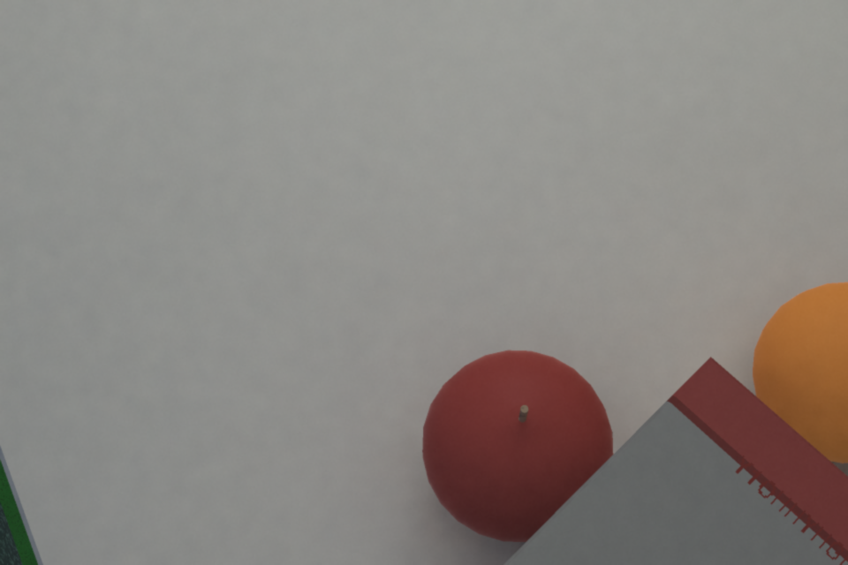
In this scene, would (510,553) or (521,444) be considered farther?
(510,553)

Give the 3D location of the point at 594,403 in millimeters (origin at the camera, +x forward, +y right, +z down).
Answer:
(408, 57, 40)

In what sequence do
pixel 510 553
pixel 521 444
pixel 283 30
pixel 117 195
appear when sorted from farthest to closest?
pixel 283 30, pixel 117 195, pixel 510 553, pixel 521 444

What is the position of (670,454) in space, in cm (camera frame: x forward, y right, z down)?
(22.9, 4.6, 3.2)

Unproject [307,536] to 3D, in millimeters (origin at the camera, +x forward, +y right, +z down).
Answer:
(441, -42, 91)

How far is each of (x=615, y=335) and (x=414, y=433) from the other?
0.086 metres

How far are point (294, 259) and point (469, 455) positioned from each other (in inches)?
5.08

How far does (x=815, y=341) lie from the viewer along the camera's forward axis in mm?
411

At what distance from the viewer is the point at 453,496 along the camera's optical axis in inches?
15.89

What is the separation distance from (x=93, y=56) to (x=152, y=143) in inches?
2.05

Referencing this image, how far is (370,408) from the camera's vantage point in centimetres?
46.0

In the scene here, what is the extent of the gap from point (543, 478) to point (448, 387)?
46 mm

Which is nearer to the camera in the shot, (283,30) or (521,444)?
(521,444)

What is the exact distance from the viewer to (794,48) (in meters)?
0.524

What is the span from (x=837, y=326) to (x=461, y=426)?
0.429 ft

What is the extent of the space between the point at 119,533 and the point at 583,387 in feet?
0.575

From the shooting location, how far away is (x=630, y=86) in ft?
1.696

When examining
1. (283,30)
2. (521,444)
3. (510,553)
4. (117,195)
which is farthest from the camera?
(283,30)

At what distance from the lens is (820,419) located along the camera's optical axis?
410 mm

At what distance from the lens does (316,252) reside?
0.487 metres

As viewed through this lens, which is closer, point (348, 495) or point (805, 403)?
point (805, 403)

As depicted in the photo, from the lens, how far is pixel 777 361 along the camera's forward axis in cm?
41.9

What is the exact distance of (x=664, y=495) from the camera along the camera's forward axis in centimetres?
22.6
